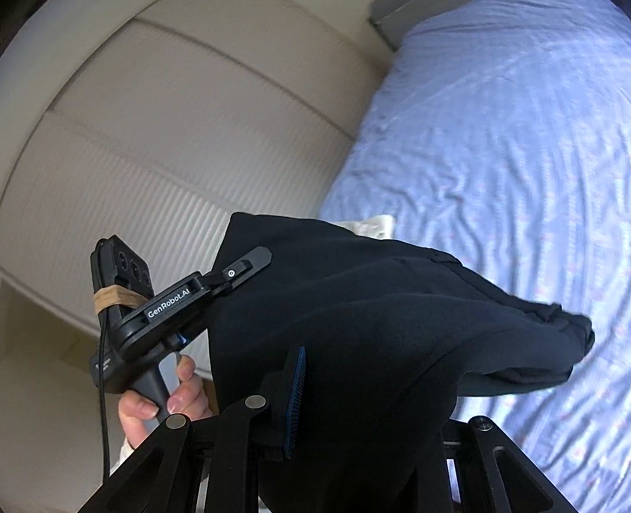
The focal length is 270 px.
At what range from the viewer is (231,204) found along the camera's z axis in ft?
4.528

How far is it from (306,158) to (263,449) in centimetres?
167.7

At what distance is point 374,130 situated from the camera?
3.194 feet

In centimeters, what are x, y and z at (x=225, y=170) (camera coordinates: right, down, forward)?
(-49.5, -47.9, 135.4)

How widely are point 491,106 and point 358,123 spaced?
1439 millimetres

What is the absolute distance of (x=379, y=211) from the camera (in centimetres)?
69.6

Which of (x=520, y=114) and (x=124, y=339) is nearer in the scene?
(x=124, y=339)

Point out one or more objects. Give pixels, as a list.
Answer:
- pants [389,329]

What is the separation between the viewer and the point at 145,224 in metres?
1.158

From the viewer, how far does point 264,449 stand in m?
0.057

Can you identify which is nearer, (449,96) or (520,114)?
(520,114)

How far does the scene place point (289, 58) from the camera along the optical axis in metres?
1.462

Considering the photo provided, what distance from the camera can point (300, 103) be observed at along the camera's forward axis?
1.540m

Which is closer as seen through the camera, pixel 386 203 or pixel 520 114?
pixel 520 114

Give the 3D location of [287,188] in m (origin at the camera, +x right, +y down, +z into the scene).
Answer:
(-0.168, -0.410, 1.544)

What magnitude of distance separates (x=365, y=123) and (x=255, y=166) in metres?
0.674

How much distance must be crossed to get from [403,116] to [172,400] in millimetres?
993

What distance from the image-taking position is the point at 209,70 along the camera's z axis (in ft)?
4.041
